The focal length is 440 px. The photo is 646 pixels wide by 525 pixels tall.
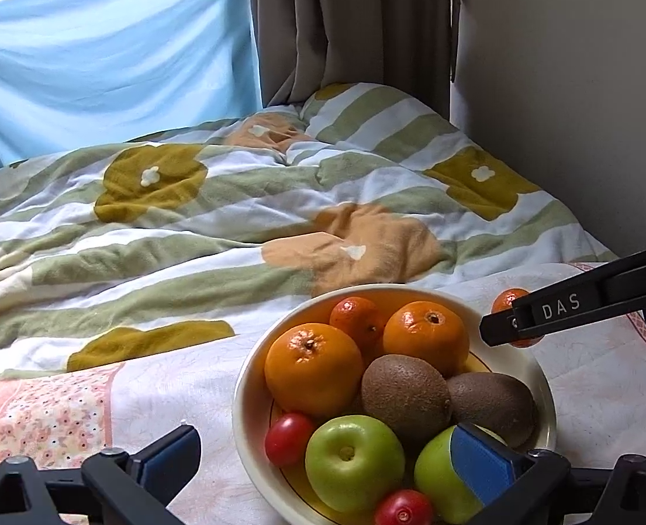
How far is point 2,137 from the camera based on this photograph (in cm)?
115.3

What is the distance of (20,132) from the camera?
1175mm

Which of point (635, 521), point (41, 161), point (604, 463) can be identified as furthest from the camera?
point (41, 161)

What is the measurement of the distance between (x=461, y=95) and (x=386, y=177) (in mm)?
711

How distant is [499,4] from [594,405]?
117.8 cm

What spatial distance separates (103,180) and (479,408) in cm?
93.0

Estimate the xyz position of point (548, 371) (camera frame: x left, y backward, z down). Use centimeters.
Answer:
(-17.8, -30.3, 8.0)

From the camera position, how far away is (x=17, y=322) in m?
0.627

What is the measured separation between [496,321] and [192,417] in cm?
21.0

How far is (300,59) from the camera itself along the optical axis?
3.664ft

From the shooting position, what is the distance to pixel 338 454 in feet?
0.677

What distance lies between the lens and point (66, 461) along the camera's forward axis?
0.820ft

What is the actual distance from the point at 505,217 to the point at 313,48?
703 mm

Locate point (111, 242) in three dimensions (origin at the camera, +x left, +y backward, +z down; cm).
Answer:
(39.0, -74.3, -4.7)

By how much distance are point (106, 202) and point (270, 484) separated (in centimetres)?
81.7

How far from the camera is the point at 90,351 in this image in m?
0.577

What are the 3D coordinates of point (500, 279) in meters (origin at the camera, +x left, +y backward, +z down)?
(-0.170, -0.395, 0.012)

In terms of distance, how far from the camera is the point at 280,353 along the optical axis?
10.32 inches

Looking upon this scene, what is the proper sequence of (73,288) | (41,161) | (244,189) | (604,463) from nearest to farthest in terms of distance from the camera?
(604,463)
(73,288)
(244,189)
(41,161)

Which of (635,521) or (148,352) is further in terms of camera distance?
(148,352)

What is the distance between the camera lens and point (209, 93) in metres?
1.363

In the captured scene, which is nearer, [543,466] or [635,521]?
[635,521]

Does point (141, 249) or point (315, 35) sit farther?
point (315, 35)
